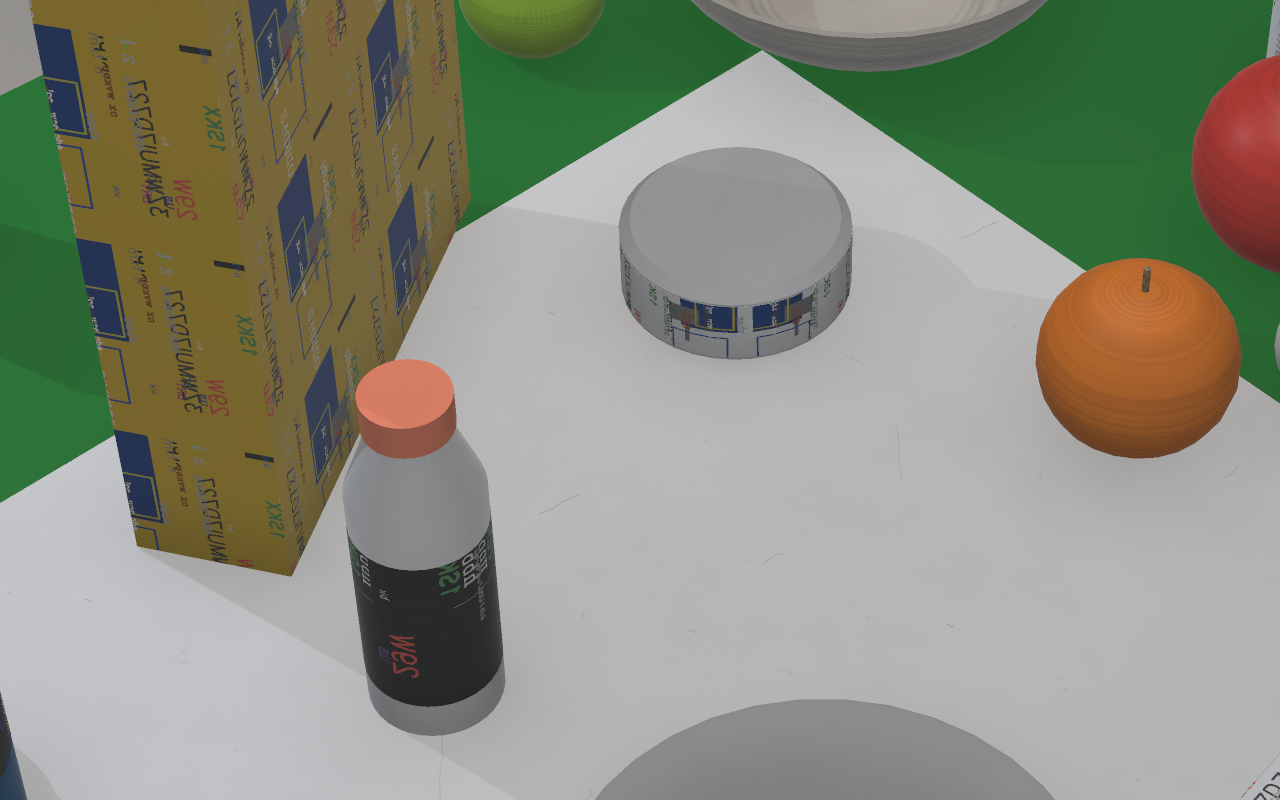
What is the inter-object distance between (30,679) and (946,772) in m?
0.307

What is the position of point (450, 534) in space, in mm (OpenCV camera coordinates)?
(-58, 42, 1055)

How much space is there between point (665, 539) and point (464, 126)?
19.5 centimetres

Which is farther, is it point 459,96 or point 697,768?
point 459,96

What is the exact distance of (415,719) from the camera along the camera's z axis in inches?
43.87

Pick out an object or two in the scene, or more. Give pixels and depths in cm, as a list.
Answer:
- can (735, 253): 122.7 cm

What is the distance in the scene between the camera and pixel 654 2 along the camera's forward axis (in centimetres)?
138.6

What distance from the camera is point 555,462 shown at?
47.45 inches

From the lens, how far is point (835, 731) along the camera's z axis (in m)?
1.098

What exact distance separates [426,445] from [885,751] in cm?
18.3

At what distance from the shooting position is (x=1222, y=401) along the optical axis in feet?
3.836

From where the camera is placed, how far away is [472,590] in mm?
1079

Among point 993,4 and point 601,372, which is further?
point 993,4

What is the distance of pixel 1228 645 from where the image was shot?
3.728 ft

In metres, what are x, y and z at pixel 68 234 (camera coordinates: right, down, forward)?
(-0.217, -0.063, 1.298)

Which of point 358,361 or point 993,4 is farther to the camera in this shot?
point 993,4

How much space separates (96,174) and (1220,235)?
0.423 metres

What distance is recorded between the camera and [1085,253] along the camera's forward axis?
1273mm
